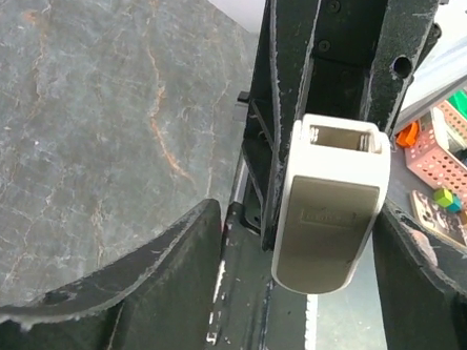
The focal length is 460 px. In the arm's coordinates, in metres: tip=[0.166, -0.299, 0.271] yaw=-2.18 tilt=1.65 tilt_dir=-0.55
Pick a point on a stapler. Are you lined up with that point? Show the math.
Stapler: pixel (331, 201)
Spot straight below the gripper: below the picture
Gap right in the picture ~ -0.006 m
Gap up in the picture ~ -0.016 m (measured in the arm's xy plane; from this camera angle, the point appears above the landing spot)
Picture right, in the arm's axes = (cos(yaw), sin(yaw)) = (cos(-2.18), sin(-2.18)) = (-0.572, -0.820)
Picture up, in the arm's axes = (-sin(yaw), cos(yaw)) = (0.820, -0.572)
Move = gap right * picture right + gap up * picture up = -0.006 * (-0.572, -0.820) + (-0.016) * (0.820, -0.572) = (-0.010, 0.014) m
New position = tip + move = (0.166, -0.299) + (-0.010, 0.014) = (0.156, -0.285) m
Length of the move = sqrt((-0.010)**2 + 0.014**2) = 0.017 m
Lined up (within 0.02 m)? 0.017 < 0.02, so yes
